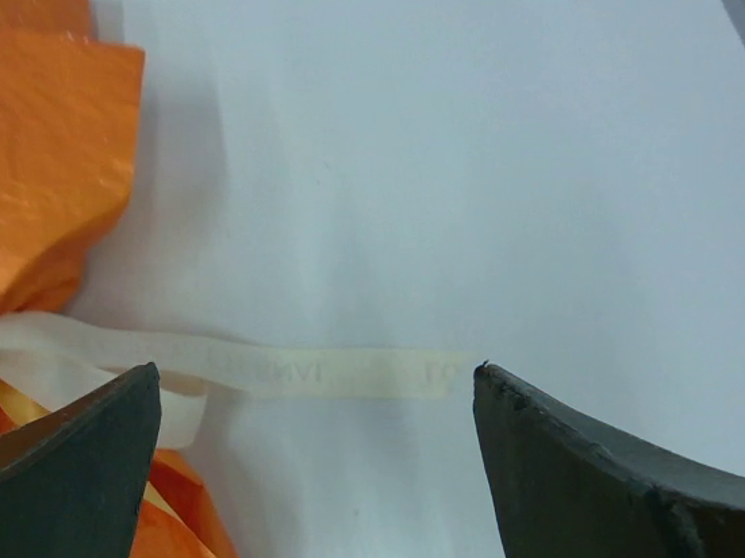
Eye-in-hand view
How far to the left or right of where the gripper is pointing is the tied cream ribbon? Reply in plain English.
10.8 cm left.
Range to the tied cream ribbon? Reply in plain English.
23.7 cm, roughly.
